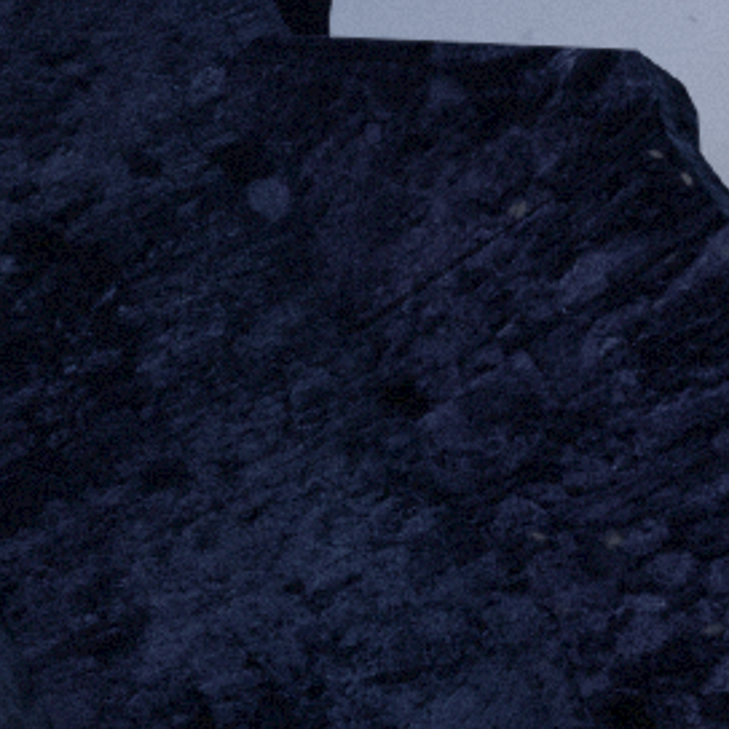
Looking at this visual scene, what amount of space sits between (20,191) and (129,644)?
224 cm

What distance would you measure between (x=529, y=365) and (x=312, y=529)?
1.12m

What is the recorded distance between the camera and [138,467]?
372 centimetres

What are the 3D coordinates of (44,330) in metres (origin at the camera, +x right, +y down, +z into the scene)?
(-1.52, -0.16, 3.87)

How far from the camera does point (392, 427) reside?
3876mm

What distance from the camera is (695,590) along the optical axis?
3.35 meters

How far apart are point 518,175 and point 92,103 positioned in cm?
211

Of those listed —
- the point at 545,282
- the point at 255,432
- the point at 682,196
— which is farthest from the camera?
the point at 255,432

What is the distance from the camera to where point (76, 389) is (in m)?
3.80

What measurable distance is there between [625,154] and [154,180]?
2061 mm

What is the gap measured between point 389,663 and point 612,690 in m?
0.85

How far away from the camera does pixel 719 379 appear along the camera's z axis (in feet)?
10.8

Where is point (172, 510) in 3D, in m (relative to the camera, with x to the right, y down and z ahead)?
(-0.86, 0.65, 3.68)

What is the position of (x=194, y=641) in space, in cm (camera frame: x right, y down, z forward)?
(-74, 120, 353)

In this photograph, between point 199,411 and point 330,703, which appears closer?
point 330,703

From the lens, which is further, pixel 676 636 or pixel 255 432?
pixel 255 432

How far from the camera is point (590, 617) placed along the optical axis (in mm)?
3518

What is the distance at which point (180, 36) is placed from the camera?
4.36m

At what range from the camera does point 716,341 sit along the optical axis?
3298 millimetres

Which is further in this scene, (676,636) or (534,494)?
(534,494)

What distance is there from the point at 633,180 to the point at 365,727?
92.2 inches

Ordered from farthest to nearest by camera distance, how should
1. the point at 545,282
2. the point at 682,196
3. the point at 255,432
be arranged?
1. the point at 255,432
2. the point at 545,282
3. the point at 682,196

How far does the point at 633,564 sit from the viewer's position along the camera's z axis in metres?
3.45
